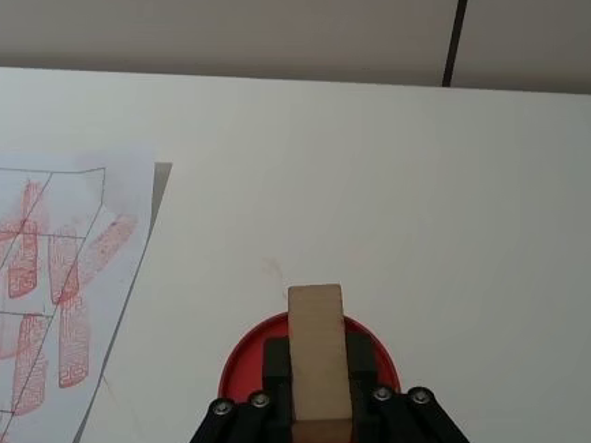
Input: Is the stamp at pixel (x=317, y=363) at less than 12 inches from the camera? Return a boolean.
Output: True
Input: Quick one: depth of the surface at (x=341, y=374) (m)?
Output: Estimated at 0.158 meters.
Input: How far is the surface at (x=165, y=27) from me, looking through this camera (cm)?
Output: The depth is 28.8 centimeters.
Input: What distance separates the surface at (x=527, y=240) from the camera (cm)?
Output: I'd say 23.0 centimeters.
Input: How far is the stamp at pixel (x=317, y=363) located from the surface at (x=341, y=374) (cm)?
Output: Approximately 0.8 centimeters.
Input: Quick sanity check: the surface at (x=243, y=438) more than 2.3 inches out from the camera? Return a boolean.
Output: True
